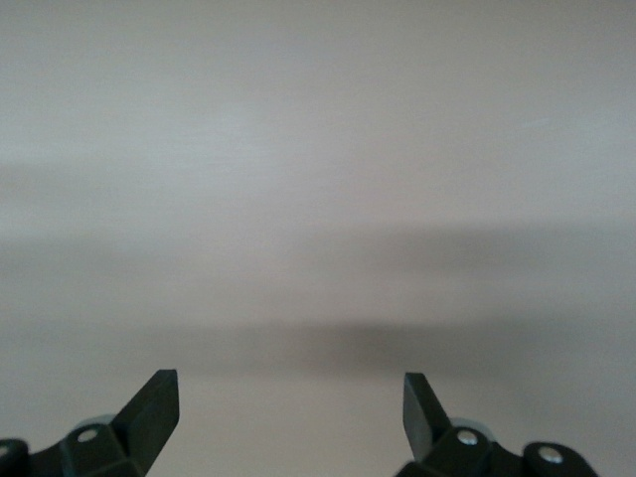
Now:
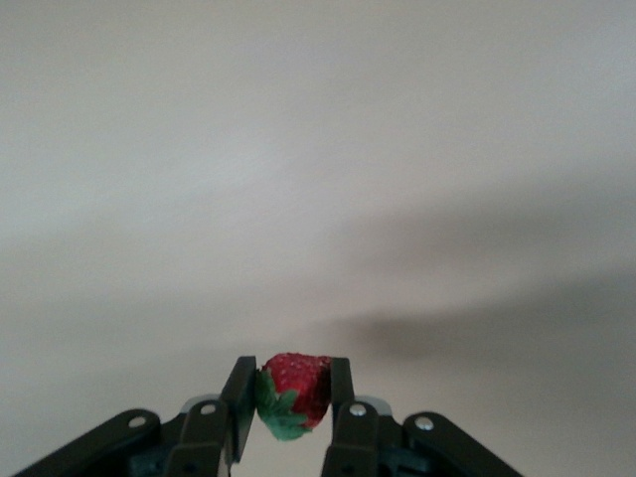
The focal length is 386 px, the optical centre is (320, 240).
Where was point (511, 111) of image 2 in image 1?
[455, 242]
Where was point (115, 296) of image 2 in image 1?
[93, 307]
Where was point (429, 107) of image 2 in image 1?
[395, 222]
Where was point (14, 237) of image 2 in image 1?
[6, 232]
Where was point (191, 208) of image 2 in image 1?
[181, 249]
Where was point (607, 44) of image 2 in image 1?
[531, 213]
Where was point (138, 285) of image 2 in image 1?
[117, 302]
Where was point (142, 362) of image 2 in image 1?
[105, 368]
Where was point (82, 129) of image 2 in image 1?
[97, 157]
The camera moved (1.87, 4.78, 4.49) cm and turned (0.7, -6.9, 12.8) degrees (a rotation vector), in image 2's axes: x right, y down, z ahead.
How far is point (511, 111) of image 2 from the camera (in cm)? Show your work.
Match in image 1: (455, 242)
Lens distortion: small
With the camera's turn undone = (455, 242) rotated by (-0.7, 6.9, -12.8) degrees = (507, 210)
Shift in y = 210 − 111 = 99 px
Pixels from centre = 210 − 240 = -30 px
Depth = (focal length × move down − pixels from centre × move ahead) / shift = (386 × 4.78 − (-30) × 4.49) / 99 = (1845.08 − (-134.7)) / 99 = 1979.78 / 99 = 20.0 cm
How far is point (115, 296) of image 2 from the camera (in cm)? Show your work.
Match in image 1: (93, 307)
Lens distortion: small
With the camera's turn undone = (93, 307) rotated by (-0.7, 6.9, -12.8) degrees = (170, 349)
Shift in x = 170 − 115 = 55 px
Pixels from centre = 170 − 320 = -150 px
Depth = (focal length × move right − pixels from centre × move ahead) / shift = (386 × 1.87 − (-150) × 4.49) / 55 = (721.82 − (-673.5)) / 55 = 1395.32 / 55 = 25.4 cm
